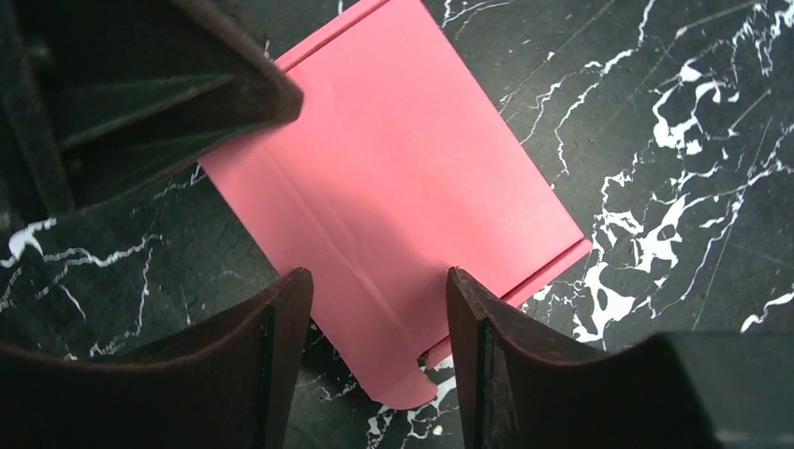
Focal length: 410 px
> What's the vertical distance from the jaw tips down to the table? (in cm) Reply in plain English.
The tool tip's height over the table is 3cm.
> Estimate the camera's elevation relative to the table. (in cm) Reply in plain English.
The camera is 18cm above the table.
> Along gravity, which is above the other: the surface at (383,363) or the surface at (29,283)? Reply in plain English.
Of the surface at (383,363) and the surface at (29,283), the surface at (383,363) is higher.
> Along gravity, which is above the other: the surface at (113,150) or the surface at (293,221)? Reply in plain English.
Of the surface at (113,150) and the surface at (293,221), the surface at (113,150) is higher.
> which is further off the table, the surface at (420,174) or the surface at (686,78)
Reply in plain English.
Of the surface at (420,174) and the surface at (686,78), the surface at (420,174) is higher.
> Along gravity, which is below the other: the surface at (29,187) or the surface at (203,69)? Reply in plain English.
Of the surface at (29,187) and the surface at (203,69), the surface at (203,69) is lower.
